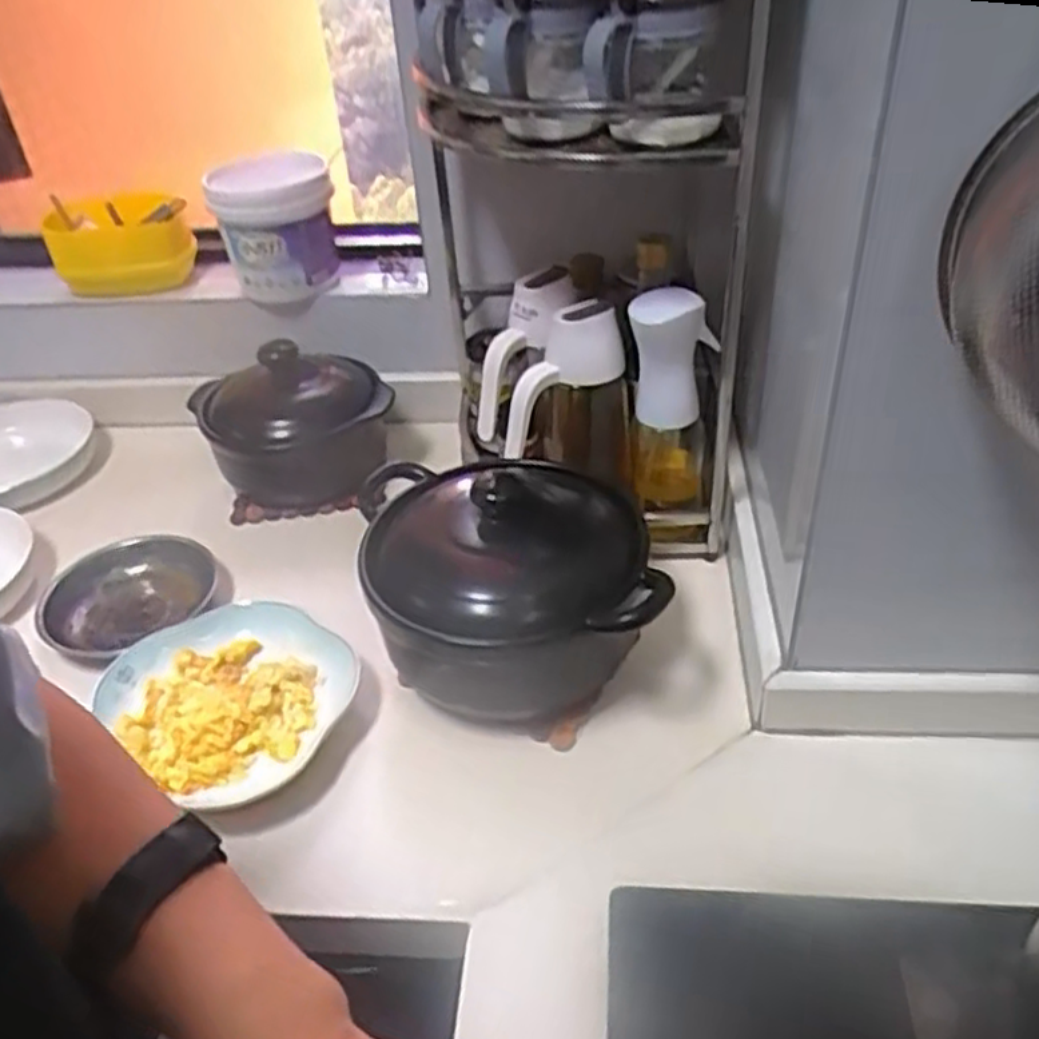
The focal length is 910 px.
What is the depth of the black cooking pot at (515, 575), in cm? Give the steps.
Opposite edges: (361, 591), (676, 591)
True span ≈ 24.4 cm
Apparent span = 676 − 361 = 315 px
Distance from the camera = focal length × true span ÷ apparent span = 910 × 24.4 ÷ 315 = 70.5 cm
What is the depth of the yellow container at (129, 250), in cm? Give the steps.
Opposite edges: (44, 244), (197, 244)
True span ≈ 15.9 cm
Apparent span = 197 − 44 = 153 px
Distance from the camera = focal length × true span ÷ apparent span = 910 × 15.9 ÷ 153 = 94.6 cm
